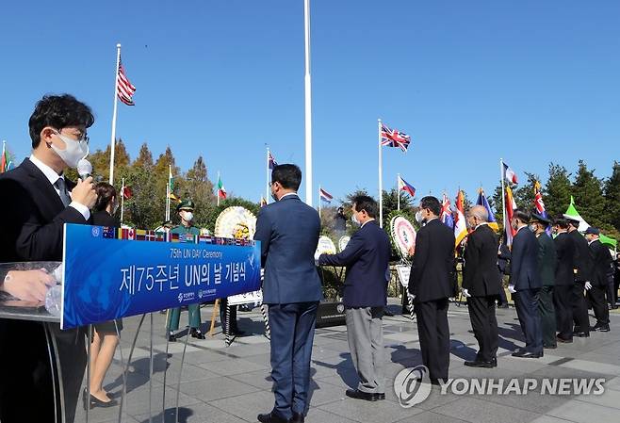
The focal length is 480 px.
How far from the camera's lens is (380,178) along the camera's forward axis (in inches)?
851

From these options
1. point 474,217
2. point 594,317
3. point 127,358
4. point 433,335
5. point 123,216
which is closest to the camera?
point 127,358

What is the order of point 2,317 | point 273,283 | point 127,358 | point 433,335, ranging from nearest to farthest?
point 2,317
point 127,358
point 273,283
point 433,335

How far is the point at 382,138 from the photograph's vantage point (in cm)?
2125

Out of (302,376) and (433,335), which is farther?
(433,335)

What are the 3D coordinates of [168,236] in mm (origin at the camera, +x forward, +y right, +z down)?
(2234, -662, 119)

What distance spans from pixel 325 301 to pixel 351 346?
5.06 m

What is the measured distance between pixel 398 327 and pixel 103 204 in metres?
7.00

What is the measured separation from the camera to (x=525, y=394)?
5.12 meters

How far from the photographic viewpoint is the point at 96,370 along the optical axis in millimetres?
2232

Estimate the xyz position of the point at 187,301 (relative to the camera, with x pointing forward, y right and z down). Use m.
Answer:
(2.40, -0.61, 0.45)

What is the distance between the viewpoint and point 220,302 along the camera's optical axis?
331 inches

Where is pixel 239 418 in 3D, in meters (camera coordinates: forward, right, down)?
(4.26, -0.62, 1.85)

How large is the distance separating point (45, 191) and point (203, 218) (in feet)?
130

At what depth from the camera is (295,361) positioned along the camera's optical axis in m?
4.16

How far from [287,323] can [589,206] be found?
128 ft

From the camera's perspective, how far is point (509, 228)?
46.0 ft

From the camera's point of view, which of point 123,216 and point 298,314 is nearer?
point 298,314

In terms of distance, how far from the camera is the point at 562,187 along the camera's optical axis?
1372 inches

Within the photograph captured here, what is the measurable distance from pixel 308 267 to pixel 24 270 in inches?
105

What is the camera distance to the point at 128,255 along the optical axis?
6.25ft

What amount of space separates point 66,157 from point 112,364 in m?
1.06
